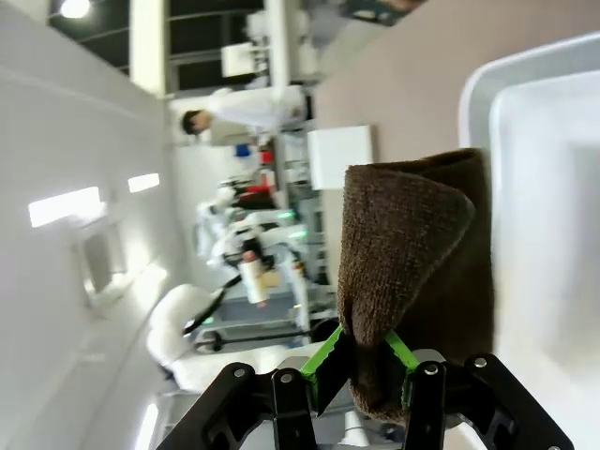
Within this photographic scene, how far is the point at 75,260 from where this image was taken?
2.274 m

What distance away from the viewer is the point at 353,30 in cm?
231.0

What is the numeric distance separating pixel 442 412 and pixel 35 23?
2.849m

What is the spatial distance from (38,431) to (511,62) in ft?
7.892

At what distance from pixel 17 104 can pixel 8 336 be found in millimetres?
1411

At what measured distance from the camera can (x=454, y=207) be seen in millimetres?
94

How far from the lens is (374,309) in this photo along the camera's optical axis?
0.111 m

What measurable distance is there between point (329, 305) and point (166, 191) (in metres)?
3.518

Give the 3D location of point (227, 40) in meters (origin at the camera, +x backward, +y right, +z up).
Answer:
(-4.522, -1.015, 2.929)

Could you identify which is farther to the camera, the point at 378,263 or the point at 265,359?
the point at 265,359

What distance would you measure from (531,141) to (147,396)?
381.6cm

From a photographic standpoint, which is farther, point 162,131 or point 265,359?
point 162,131

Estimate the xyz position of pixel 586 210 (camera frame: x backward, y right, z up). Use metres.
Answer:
(-0.167, 0.193, 0.017)

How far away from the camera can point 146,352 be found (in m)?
3.368

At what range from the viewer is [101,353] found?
243.0 cm

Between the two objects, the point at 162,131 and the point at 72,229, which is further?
the point at 162,131

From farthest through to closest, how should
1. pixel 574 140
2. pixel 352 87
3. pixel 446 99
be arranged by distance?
pixel 352 87, pixel 446 99, pixel 574 140

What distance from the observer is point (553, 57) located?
15.1 cm

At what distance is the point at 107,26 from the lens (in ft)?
12.369

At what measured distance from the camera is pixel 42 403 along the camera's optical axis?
149.6 centimetres

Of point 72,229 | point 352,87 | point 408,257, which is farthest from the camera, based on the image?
point 72,229

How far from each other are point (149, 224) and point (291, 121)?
2.676m

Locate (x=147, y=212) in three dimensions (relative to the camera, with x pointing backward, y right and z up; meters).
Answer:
(-4.079, -1.871, 0.293)
